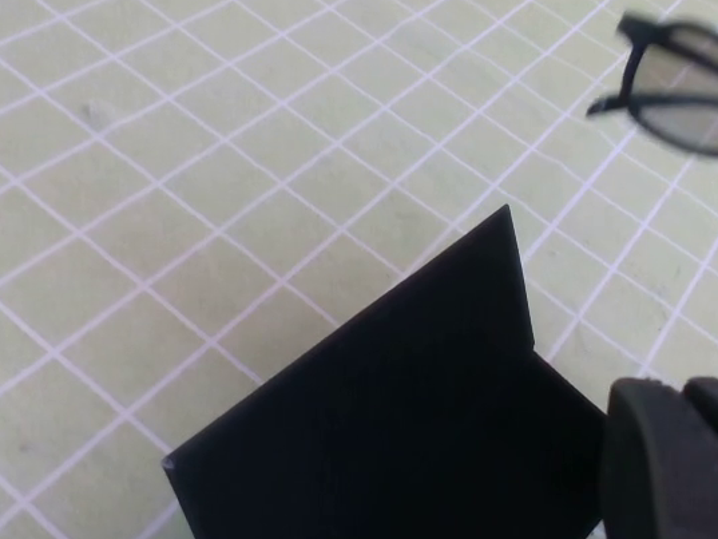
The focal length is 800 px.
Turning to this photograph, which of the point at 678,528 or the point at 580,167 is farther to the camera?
the point at 580,167

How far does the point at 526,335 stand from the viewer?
0.330 meters

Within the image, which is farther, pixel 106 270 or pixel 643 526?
pixel 106 270

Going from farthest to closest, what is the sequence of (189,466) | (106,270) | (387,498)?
(106,270)
(387,498)
(189,466)

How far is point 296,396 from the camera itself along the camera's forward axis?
9.49 inches

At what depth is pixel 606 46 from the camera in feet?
1.896

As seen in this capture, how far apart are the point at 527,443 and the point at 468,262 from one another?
8.5 centimetres

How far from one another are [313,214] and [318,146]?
0.050 m

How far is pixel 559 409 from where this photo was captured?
336mm

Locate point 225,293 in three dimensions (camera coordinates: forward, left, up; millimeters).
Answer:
(358, 59, -11)

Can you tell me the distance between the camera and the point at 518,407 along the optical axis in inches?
13.04

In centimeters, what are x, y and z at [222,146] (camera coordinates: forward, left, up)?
(41.5, 7.0, 6.3)

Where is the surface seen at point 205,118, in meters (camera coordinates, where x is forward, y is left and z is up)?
(0.424, 0.080, 0.079)

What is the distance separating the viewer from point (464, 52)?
0.523 meters

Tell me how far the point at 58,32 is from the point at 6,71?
42 millimetres

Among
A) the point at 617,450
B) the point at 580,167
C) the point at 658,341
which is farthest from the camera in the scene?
the point at 580,167

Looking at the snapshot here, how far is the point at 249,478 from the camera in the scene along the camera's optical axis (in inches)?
9.23

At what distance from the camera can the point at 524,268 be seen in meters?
0.417

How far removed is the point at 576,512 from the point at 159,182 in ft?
0.780

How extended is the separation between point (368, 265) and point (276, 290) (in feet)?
0.162

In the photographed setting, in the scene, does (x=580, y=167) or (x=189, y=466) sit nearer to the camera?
(x=189, y=466)

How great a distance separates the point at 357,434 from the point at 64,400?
0.395 feet

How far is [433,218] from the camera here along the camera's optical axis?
0.421 metres
